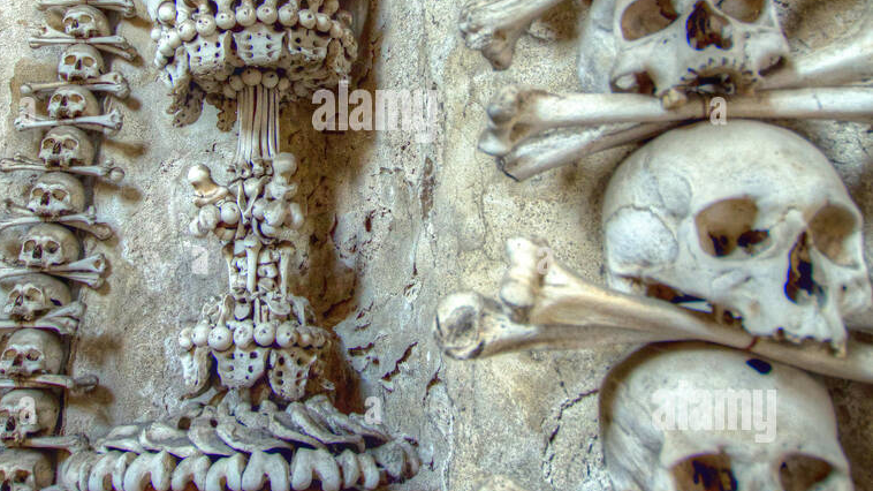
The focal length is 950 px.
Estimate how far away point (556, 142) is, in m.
0.763
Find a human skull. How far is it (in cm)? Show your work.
Pixel: (681, 25)
Edges: (578, 43), (775, 9)
Size in pixels = √((775 - 578)² + (43 - 9)²) = 200 px
Real size ≈ 15.1 cm
Depth = focal length × real size / size in pixels = 950 × 15.1 / 200 = 71.7 cm
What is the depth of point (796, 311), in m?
0.618
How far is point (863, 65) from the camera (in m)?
0.679
